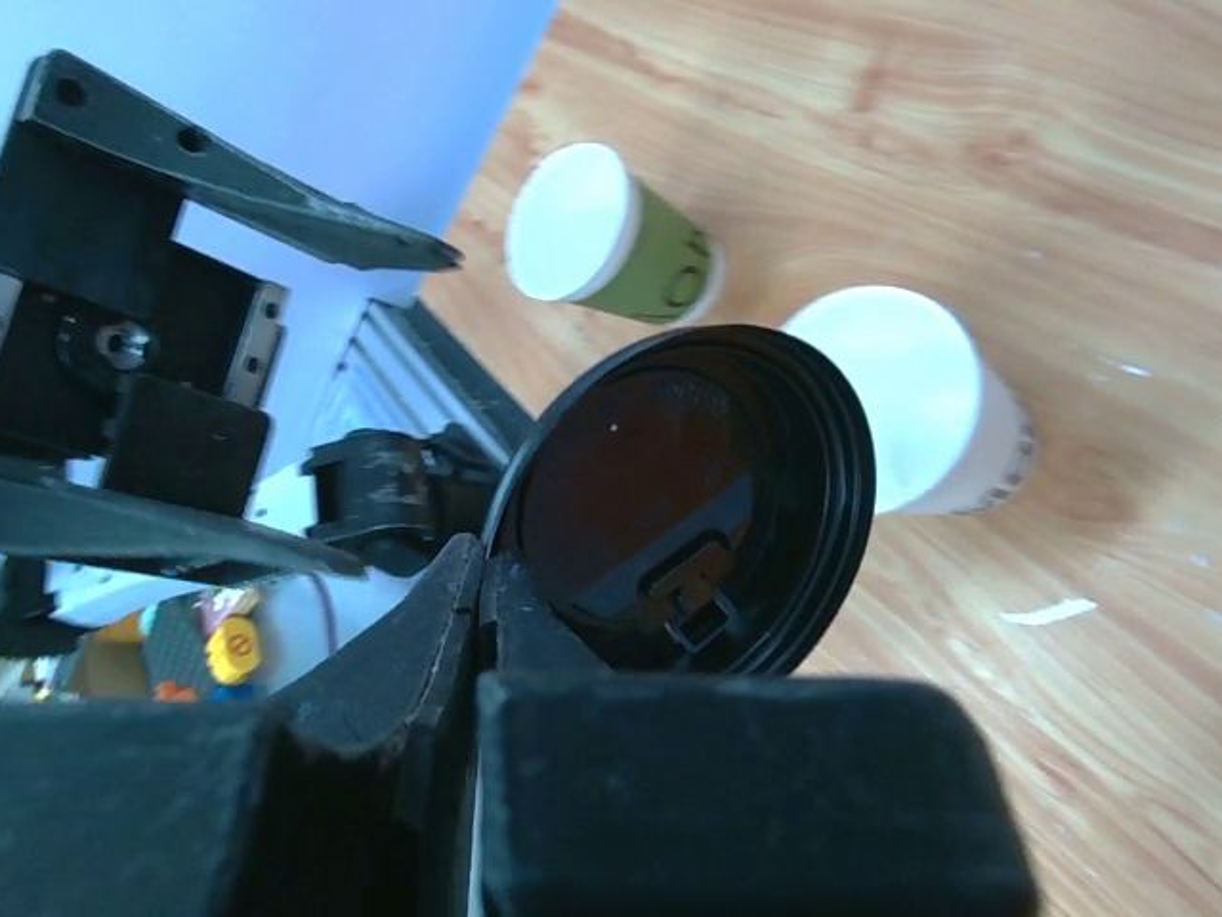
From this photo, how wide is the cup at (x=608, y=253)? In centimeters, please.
about 7.2 cm

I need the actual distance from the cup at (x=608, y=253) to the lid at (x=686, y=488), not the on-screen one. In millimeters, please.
about 268 mm

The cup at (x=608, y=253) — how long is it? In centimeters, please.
about 13.1 cm

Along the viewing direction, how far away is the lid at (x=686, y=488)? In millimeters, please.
about 179 mm

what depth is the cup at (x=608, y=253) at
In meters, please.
about 0.423 m

